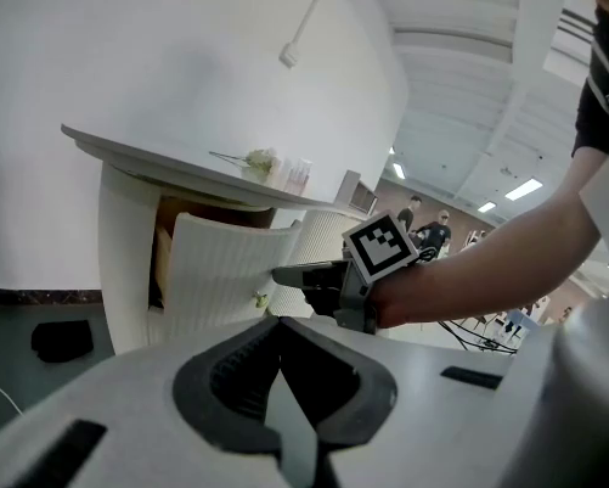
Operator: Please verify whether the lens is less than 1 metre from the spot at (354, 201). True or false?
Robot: false
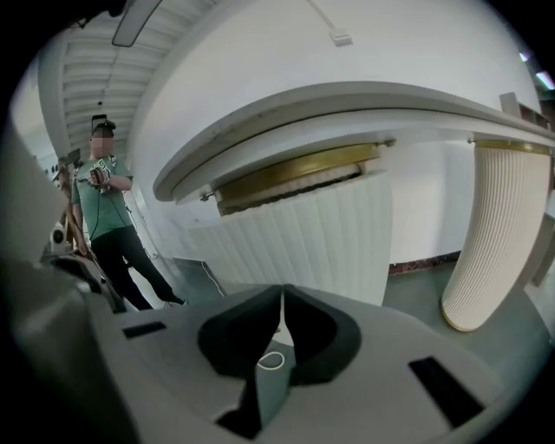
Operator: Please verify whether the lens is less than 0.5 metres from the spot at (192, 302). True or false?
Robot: false
